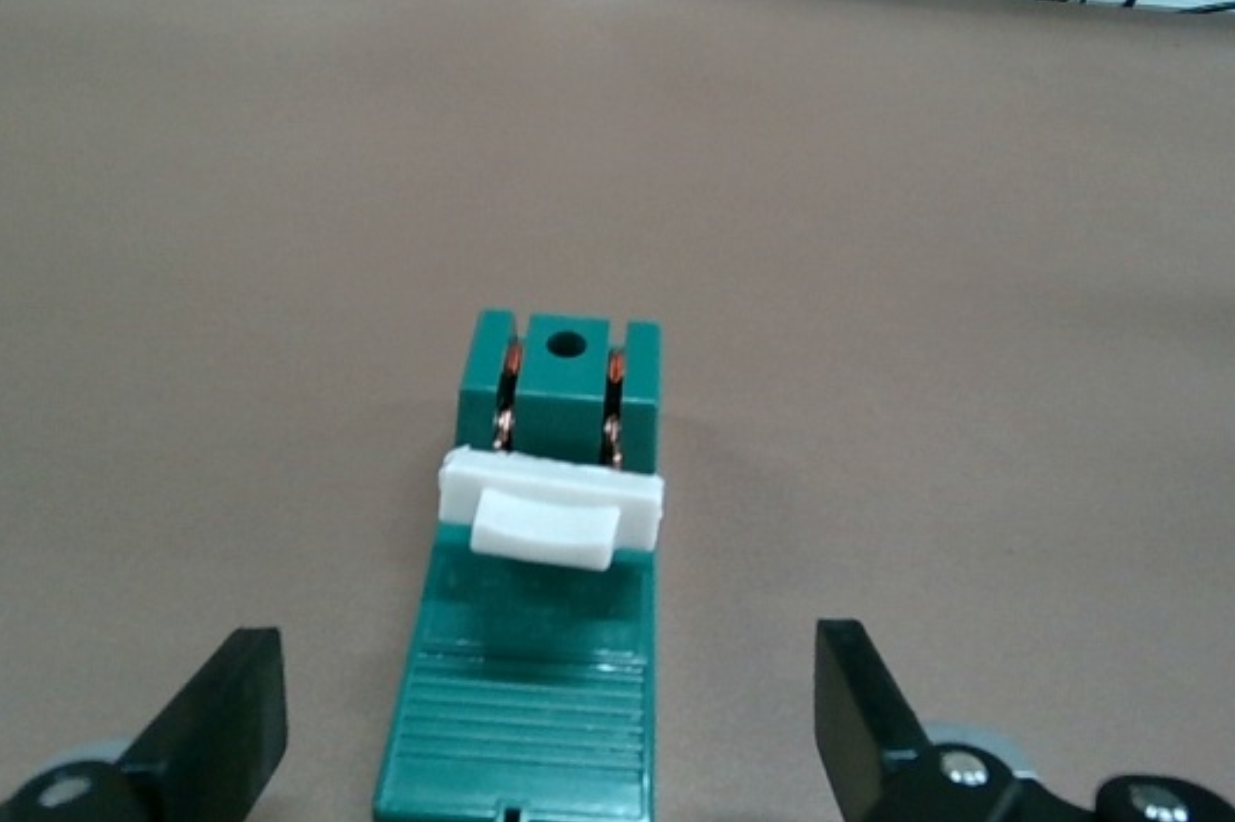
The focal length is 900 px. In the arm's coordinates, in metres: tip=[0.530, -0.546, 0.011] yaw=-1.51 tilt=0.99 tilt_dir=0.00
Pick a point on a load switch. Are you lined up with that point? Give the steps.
Load switch: at (537, 667)
Where the gripper would land if it went straight down: (554, 642)
Offset right in the picture ≈ -0.003 m
Offset up in the picture ≈ -0.012 m
Picture right, in the arm's axes = (cos(yaw), sin(yaw)) = (cos(-1.51), sin(-1.51)) = (0.061, -0.998)
Picture up, in the arm's axes = (-sin(yaw), cos(yaw)) = (0.998, 0.061)
Move = offset right · picture right + offset up · picture up = -0.003 · (0.061, -0.998) + (-0.012) · (0.998, 0.061) = (-0.012, 0.002) m
Goal = tip + move = (0.530, -0.546) + (-0.012, 0.002) = (0.518, -0.544) m
Length of the move = √((-0.012)² + 0.002²) = 0.012 m
Lined up (within 0.02 m)? 0.012 < 0.02, so yes
